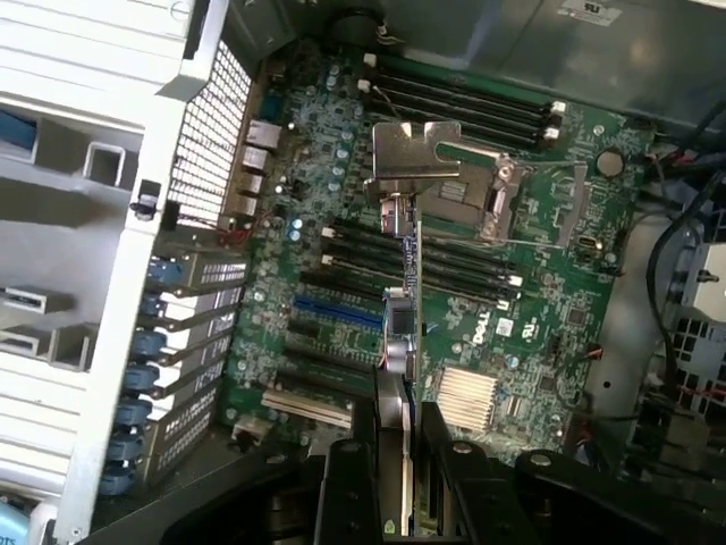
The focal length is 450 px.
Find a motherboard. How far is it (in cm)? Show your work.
Pixel: (523, 256)
Edge pixels: (246, 234), (604, 313)
Size in the image = √((604 − 246)² + (313 − 234)²) = 367 px
True size ≈ 28.9 cm
Depth = focal length × true size ÷ size in the image = 450 × 28.9 ÷ 367 = 35.4 cm
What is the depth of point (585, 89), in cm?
32.5
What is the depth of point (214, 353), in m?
0.33
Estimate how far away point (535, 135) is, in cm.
34.0
